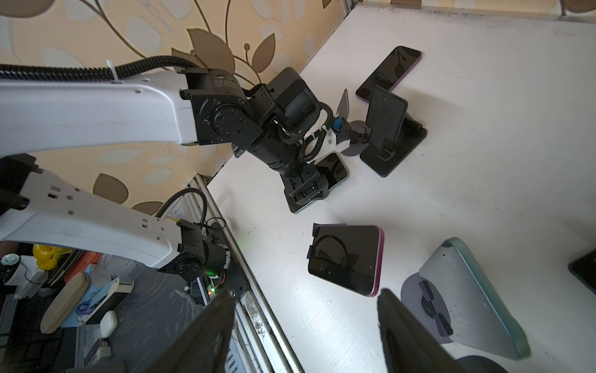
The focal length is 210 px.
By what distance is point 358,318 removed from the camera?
330mm

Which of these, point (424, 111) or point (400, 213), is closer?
point (400, 213)

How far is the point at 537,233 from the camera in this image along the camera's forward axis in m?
0.274

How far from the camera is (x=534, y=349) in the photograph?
0.786 ft

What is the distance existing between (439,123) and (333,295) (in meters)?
0.346

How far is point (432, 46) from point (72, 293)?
1123 mm

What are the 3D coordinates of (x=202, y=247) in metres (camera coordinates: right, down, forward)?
(-0.198, 0.121, 0.415)

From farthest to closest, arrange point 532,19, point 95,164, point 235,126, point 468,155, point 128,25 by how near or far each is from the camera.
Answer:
point 95,164
point 128,25
point 532,19
point 468,155
point 235,126

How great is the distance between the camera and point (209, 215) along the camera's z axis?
580mm

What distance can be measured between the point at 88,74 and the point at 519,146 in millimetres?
539

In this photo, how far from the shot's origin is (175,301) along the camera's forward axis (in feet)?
1.690

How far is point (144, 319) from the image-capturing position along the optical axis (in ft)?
1.778

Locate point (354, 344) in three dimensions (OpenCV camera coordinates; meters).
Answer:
(0.080, 0.232, 0.319)

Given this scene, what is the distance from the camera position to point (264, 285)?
1.407 ft

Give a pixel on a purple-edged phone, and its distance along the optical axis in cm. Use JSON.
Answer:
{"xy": [345, 258], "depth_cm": 26.5}

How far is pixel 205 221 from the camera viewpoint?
0.573 m

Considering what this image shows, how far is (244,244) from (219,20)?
51.1cm

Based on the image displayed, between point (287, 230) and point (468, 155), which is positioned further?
point (287, 230)
